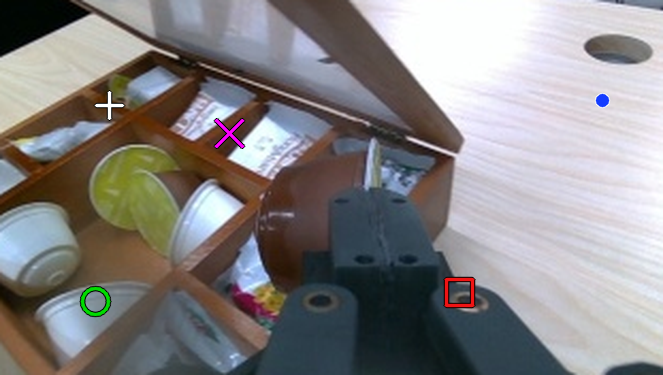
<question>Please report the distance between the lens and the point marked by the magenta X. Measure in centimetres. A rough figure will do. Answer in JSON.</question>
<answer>{"result_cm": 28}</answer>
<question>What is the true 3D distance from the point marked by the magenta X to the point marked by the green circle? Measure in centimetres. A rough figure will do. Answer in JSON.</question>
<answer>{"result_cm": 12}</answer>
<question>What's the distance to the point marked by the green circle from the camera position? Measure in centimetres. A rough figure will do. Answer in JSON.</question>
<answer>{"result_cm": 20}</answer>
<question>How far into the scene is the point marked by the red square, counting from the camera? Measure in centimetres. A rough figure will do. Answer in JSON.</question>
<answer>{"result_cm": 7}</answer>
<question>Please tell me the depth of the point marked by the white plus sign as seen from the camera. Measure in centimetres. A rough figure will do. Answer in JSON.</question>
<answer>{"result_cm": 32}</answer>
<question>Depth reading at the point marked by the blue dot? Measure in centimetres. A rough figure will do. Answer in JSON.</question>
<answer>{"result_cm": 34}</answer>
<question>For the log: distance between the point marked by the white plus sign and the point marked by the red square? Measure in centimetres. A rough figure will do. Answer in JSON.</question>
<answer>{"result_cm": 31}</answer>
